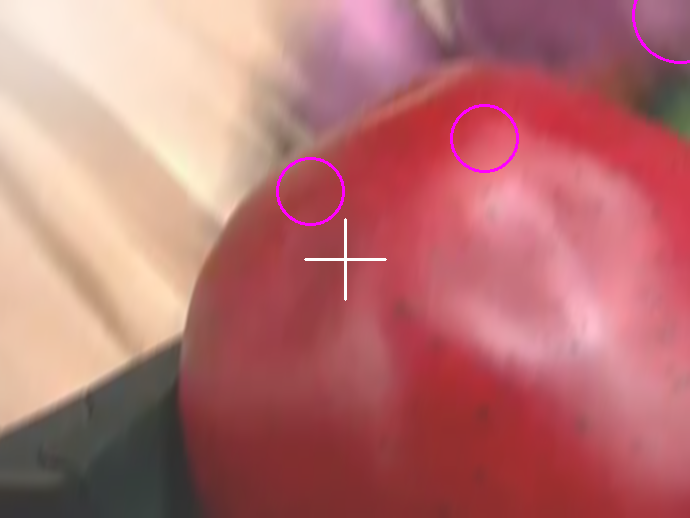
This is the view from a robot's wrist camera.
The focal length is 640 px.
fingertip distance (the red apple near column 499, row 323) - 4.7 centimetres
